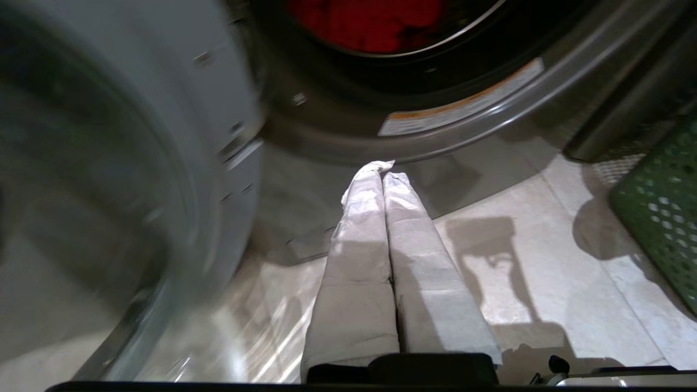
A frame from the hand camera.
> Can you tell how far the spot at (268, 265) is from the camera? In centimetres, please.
75.3
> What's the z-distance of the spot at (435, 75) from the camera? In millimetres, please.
481
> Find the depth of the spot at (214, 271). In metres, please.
0.356
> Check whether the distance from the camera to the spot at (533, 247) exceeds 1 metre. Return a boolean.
False
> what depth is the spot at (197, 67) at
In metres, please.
0.222
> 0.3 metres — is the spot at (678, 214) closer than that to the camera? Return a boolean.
False
